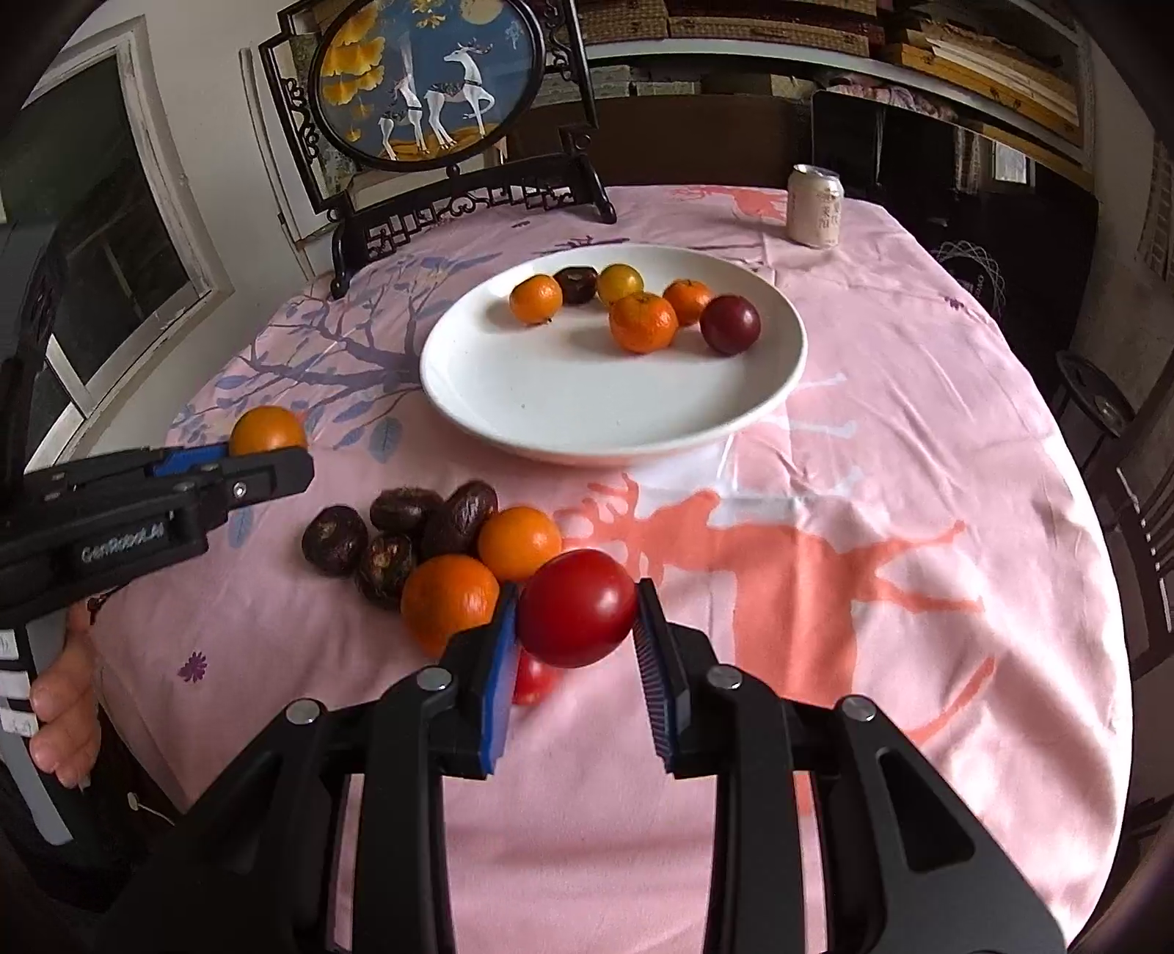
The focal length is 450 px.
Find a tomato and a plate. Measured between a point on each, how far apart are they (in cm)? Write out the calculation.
Tomato: pixel (577, 618), depth ~ 10.3 cm
Plate: pixel (572, 418), depth ~ 26.6 cm
Offset in the image plane ~ 6.9 cm
Depth offset = 26.6 - 10.3 = 16.3 cm
Total distance = sqrt(offset in the image plane**2 + depth offset**2) = sqrt(6.9**2 + 16.3**2) = 17.7 cm
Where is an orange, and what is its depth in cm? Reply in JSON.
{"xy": [267, 429], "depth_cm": 14.5}
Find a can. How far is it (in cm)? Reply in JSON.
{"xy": [814, 205], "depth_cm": 37.4}
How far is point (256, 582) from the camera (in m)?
0.226
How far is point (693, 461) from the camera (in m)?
0.239
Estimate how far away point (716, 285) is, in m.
0.326
